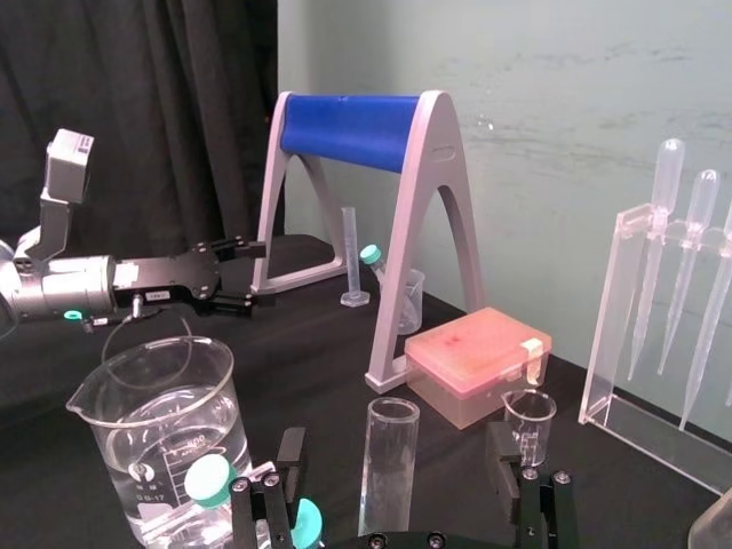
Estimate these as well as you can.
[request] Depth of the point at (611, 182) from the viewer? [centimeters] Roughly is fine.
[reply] 65cm
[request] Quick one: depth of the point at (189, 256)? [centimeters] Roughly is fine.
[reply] 45cm
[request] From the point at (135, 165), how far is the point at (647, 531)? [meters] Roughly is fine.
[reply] 1.21m
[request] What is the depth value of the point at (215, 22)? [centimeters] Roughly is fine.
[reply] 85cm
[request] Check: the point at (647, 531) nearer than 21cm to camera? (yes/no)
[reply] No
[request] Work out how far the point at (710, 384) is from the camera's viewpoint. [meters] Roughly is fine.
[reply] 0.59m
